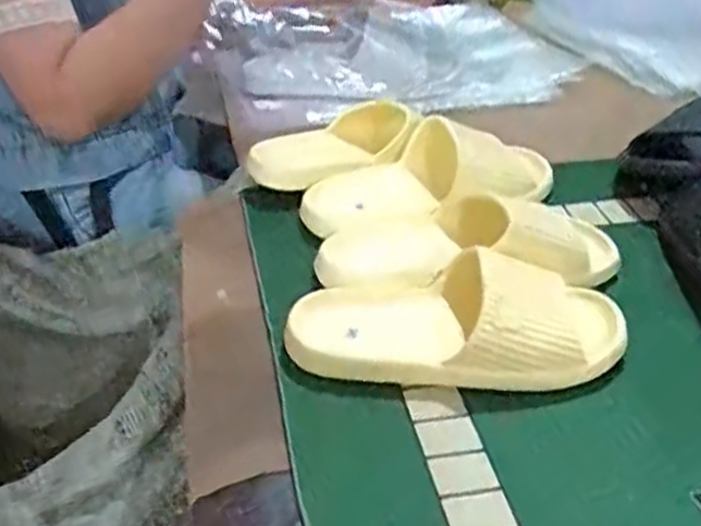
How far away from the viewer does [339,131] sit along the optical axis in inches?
33.01

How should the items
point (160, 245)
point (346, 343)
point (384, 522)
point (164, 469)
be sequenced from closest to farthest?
point (384, 522)
point (346, 343)
point (164, 469)
point (160, 245)

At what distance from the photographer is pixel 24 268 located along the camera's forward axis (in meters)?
0.908

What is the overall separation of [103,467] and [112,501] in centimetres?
3.3

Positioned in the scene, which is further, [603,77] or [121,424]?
[603,77]

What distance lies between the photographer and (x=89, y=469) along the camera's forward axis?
73.8 centimetres

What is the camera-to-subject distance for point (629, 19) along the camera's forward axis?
1.290 metres

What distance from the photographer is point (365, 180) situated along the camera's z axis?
2.456 ft

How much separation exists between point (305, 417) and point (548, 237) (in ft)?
0.775

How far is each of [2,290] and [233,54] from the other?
1.391 feet

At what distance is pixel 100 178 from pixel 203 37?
22.1cm

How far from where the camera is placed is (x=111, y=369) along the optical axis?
36.67 inches

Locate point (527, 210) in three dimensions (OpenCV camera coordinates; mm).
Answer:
(140, -42, 637)

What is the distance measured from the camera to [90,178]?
97.8cm

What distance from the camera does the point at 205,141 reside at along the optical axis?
110.3 cm

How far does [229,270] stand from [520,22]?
77.7 centimetres

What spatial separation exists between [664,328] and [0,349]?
2.345ft

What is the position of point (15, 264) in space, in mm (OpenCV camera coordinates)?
(-388, 1, 904)

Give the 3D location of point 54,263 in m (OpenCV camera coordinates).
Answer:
(-0.353, 0.000, 0.932)

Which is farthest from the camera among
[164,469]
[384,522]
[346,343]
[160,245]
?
[160,245]

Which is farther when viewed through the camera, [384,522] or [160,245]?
[160,245]

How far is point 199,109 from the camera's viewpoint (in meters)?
1.178

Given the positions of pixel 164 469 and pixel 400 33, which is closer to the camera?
pixel 164 469
